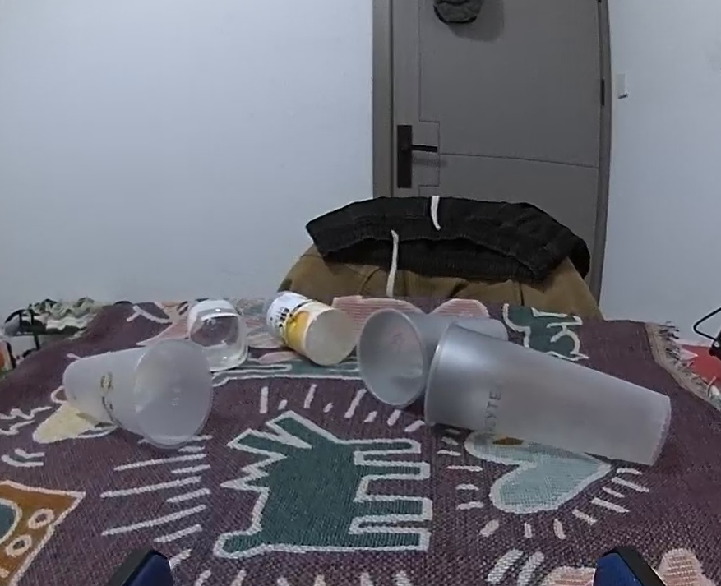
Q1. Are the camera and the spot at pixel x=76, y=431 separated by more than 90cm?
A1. No.

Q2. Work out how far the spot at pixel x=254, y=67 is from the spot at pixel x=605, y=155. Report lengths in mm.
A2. 1377mm.

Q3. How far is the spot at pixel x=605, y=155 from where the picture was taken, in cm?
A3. 177.5cm.

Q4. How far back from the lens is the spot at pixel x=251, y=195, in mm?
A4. 1934mm.

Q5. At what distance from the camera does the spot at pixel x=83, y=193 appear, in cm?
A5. 197.3cm.

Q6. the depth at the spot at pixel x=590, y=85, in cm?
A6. 171.7cm.

